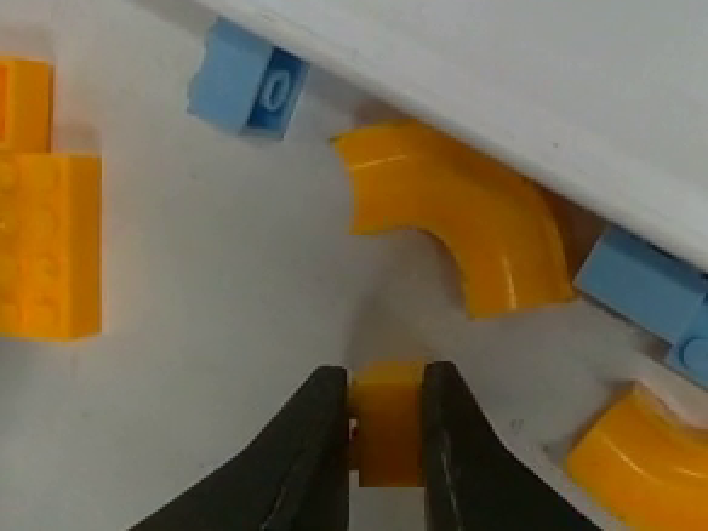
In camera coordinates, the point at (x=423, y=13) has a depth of one hundred forty-six millimetres.
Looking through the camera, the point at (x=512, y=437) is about one hundred forty-nine millimetres away.
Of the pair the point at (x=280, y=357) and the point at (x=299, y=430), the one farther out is the point at (x=280, y=357).
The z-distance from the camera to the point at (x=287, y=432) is one hundred thirteen millimetres.
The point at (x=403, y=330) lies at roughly one hundred fifty-three millimetres from the camera.
